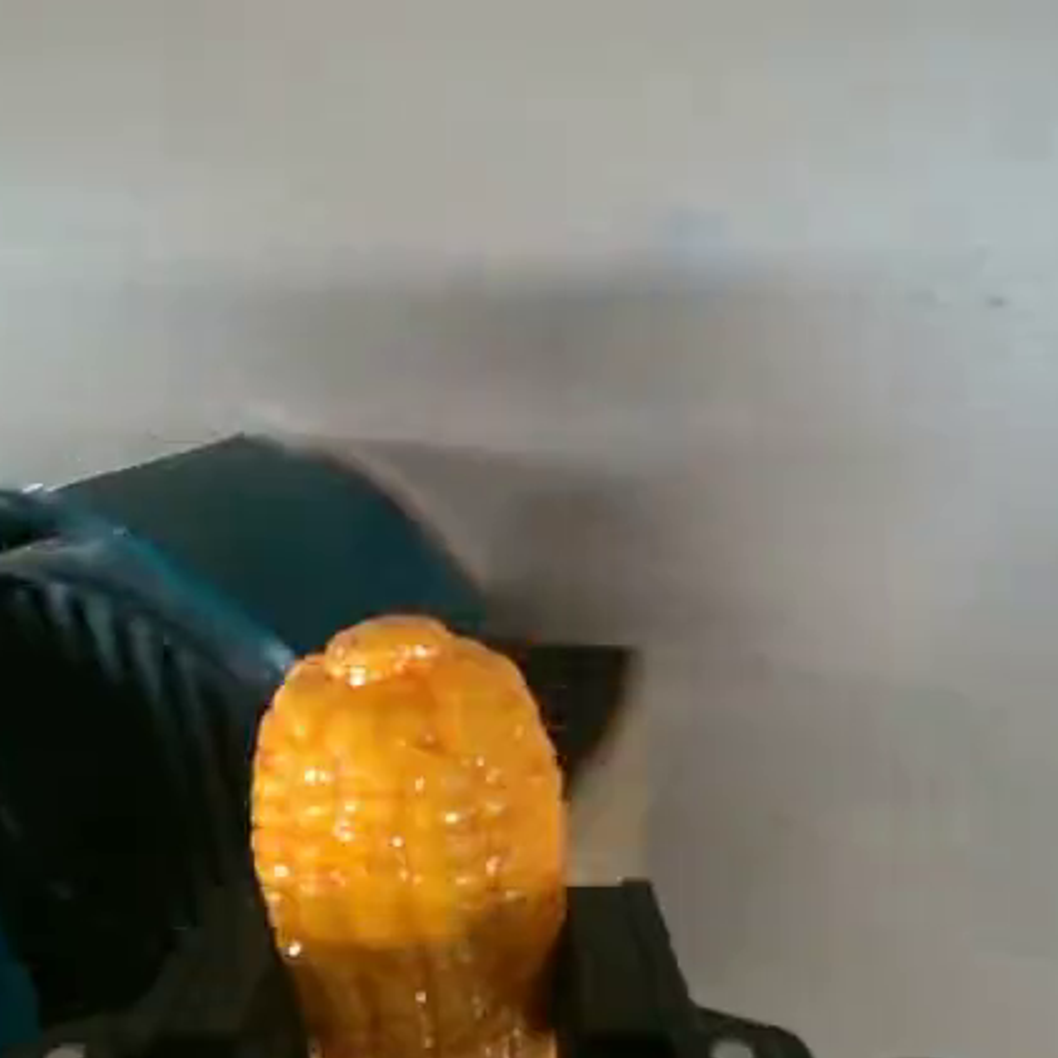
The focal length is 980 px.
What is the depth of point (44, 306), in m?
0.338
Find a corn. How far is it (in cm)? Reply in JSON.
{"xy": [404, 787], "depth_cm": 11.3}
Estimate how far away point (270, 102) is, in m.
0.298
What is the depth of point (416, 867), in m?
0.113
